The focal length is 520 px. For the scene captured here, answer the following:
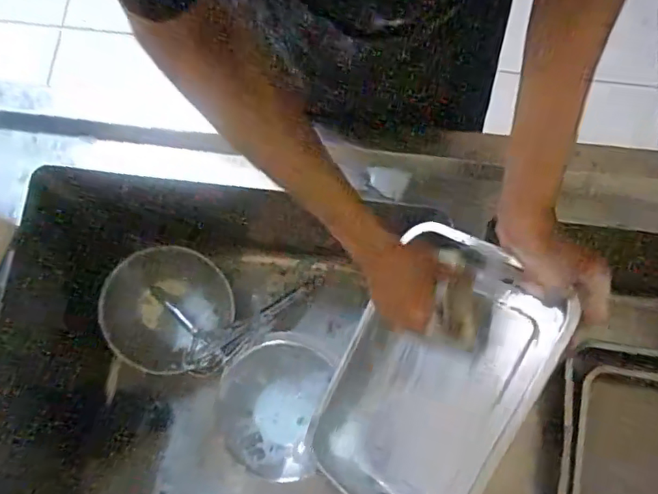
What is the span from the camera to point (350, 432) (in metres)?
0.592

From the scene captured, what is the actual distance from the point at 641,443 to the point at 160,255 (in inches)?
34.78

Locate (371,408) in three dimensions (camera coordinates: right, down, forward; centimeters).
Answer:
(5.0, 19.1, 59.3)

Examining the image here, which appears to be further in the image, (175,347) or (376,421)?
(175,347)

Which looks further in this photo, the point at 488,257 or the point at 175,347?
the point at 175,347

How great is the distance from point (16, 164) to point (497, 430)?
0.621 m

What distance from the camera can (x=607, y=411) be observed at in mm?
907

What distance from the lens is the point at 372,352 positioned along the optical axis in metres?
0.610

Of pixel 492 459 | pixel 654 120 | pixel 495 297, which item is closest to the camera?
pixel 492 459

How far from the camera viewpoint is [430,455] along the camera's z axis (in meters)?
0.533

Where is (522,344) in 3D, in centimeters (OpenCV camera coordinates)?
(19.3, 9.9, 50.7)

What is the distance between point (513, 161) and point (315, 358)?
47.8 centimetres

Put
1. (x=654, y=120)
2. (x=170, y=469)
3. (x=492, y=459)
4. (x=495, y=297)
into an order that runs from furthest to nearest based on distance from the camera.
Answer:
(x=654, y=120)
(x=170, y=469)
(x=495, y=297)
(x=492, y=459)

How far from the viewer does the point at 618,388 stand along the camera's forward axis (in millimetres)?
910

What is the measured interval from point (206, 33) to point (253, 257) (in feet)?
1.665

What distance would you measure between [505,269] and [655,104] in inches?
54.07

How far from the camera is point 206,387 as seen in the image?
89.1 cm

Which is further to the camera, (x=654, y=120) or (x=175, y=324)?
(x=654, y=120)

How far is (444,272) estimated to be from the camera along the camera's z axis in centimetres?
56.7

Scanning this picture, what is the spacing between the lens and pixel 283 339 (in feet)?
2.729

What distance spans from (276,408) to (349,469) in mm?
241

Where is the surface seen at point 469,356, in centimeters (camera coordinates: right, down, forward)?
(15.1, 11.8, 54.3)

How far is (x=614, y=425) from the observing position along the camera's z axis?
898 mm
